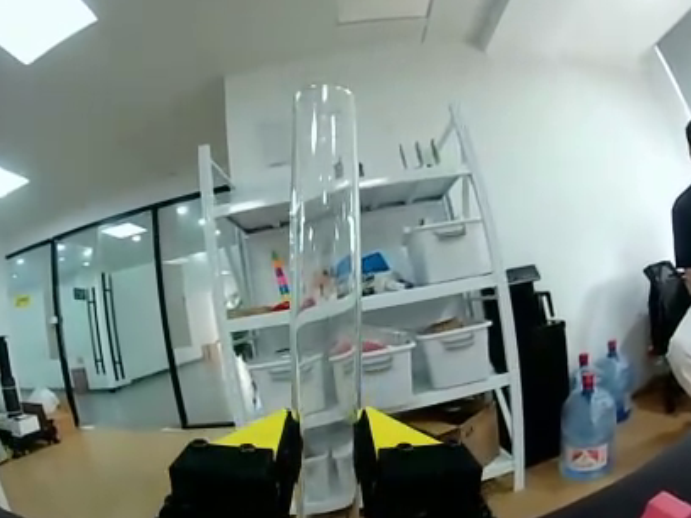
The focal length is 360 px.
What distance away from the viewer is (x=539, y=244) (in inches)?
73.47

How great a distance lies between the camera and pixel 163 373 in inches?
126.55

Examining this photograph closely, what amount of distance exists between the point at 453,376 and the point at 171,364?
2868 millimetres

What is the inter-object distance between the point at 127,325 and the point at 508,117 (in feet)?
12.941

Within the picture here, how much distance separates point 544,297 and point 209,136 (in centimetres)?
280.0

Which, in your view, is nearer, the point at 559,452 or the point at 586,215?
the point at 559,452

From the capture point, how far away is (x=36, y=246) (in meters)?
3.323

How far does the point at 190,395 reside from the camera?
3.125m

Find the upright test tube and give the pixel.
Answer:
(322,263)

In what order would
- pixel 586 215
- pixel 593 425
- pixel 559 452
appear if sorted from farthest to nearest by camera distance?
pixel 586 215, pixel 559 452, pixel 593 425

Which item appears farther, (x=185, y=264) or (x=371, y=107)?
(x=185, y=264)

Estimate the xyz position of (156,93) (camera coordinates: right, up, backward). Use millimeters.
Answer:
(-1346, 1221, -2134)

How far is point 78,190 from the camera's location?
3109 mm

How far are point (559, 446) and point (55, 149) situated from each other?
425.8 centimetres

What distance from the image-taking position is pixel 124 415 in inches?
125.44

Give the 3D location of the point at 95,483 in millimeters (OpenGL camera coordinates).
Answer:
(-1763, -1552, -1683)

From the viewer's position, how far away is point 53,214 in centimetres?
335.0

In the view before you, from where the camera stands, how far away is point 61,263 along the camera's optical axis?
337.5 centimetres
